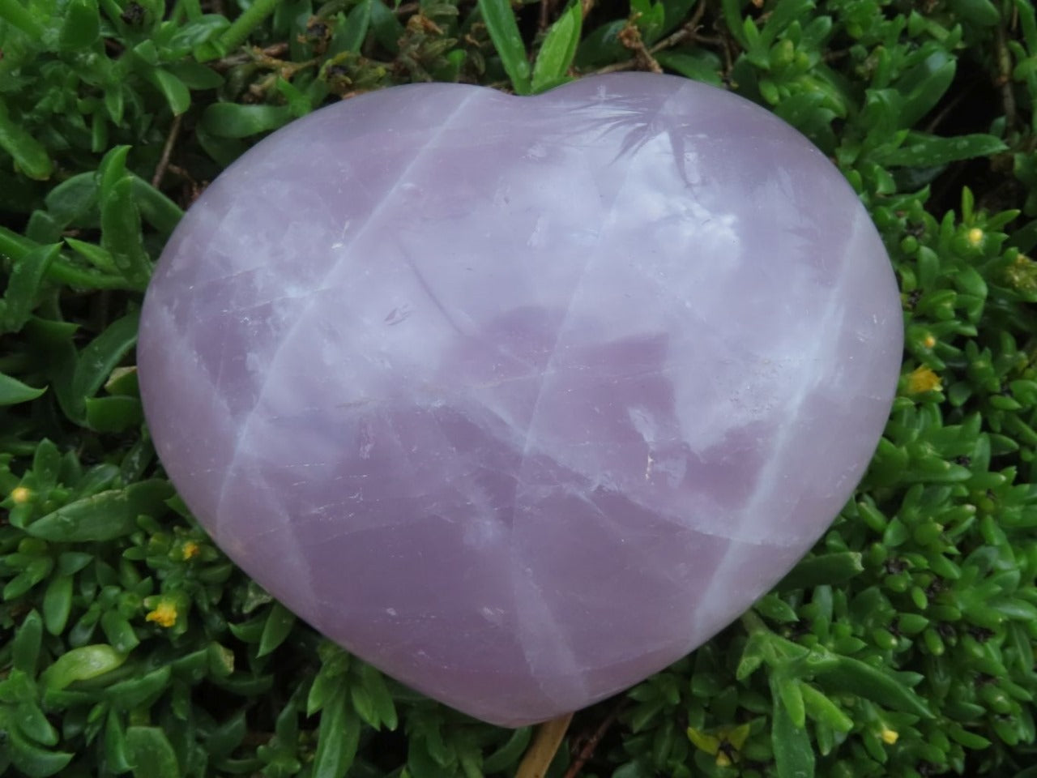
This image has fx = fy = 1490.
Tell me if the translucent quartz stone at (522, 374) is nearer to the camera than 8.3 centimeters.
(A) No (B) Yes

(A)

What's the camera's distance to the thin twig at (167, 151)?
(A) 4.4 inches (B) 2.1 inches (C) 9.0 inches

(C)

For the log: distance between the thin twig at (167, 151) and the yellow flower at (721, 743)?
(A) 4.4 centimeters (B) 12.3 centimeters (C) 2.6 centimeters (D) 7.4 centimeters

(B)

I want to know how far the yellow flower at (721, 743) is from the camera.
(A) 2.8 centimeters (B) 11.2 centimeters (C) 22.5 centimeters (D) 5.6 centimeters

(C)

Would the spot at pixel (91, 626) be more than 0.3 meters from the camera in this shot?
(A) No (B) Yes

(A)

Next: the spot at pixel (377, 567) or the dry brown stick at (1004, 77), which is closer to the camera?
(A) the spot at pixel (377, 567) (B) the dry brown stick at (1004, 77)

(A)

